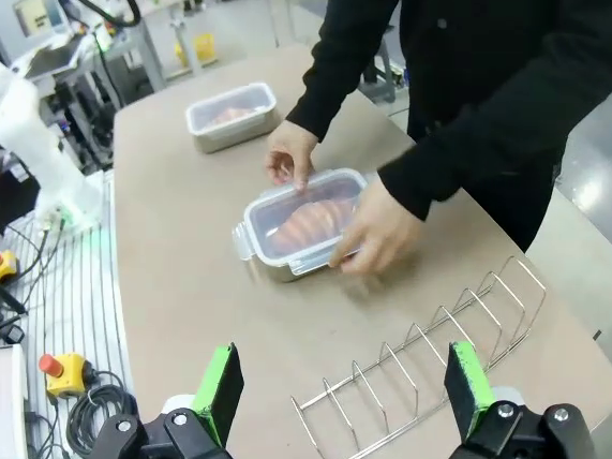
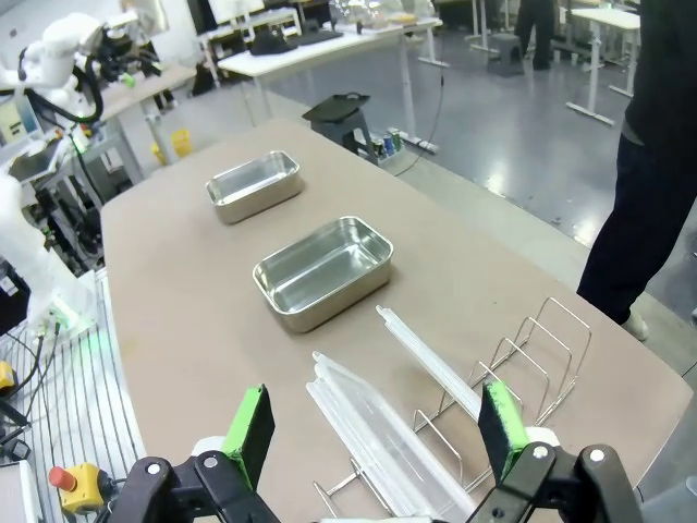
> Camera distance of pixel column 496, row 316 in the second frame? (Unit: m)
0.49
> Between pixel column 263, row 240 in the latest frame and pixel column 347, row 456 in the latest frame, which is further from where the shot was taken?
pixel column 263, row 240 in the latest frame
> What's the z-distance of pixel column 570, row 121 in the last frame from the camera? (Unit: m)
2.63
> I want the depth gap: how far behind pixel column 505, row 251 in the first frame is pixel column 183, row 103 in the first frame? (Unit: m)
0.44
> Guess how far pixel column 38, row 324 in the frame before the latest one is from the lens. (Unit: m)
0.76
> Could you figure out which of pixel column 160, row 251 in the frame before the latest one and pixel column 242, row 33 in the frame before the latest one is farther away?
pixel column 242, row 33 in the frame before the latest one
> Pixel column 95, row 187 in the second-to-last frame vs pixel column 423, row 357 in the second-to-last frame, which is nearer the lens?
pixel column 423, row 357 in the second-to-last frame
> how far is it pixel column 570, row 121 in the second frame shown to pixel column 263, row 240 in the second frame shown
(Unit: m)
2.95
